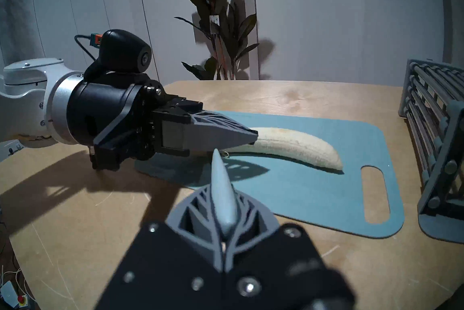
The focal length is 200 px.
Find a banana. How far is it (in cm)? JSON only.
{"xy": [291, 144], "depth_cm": 19.3}
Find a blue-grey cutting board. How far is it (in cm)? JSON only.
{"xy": [298, 191], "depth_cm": 16.6}
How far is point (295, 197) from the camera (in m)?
0.161
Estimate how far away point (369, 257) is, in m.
0.106
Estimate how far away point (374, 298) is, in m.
0.083
